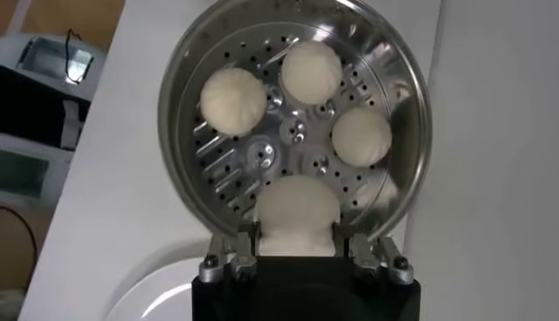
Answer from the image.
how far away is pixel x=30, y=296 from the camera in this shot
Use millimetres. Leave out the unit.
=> 421
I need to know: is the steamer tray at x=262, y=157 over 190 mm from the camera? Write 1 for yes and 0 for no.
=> 1
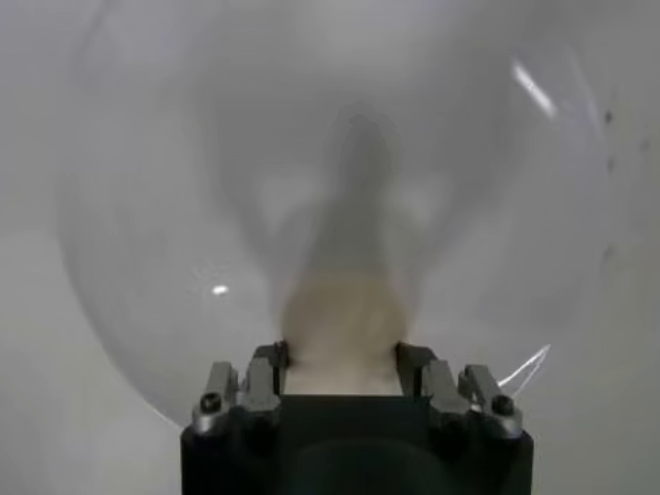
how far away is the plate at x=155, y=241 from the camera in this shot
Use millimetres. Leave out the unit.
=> 250
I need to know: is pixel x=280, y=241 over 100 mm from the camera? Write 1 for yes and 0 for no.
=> 1
